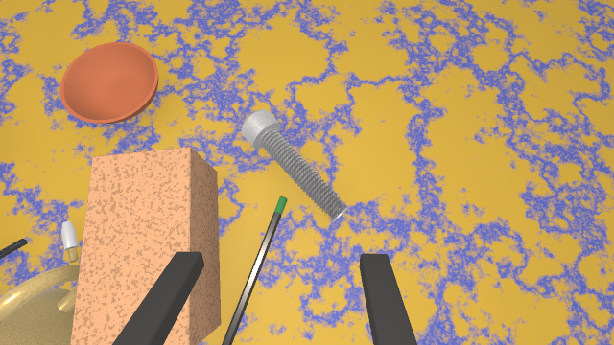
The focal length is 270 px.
The z-distance from the camera to the bowl located at x=109, y=83 is 25.9 cm.
Of the pencil located at x=254, y=273 and the surface at x=356, y=33, the lower depth value goes to the pencil located at x=254, y=273.
The surface at x=339, y=27 sits deeper in the scene than the plug located at x=70, y=241, by 7.7 cm.
The scene depth at the bolt located at x=291, y=161 is 21.9 cm.
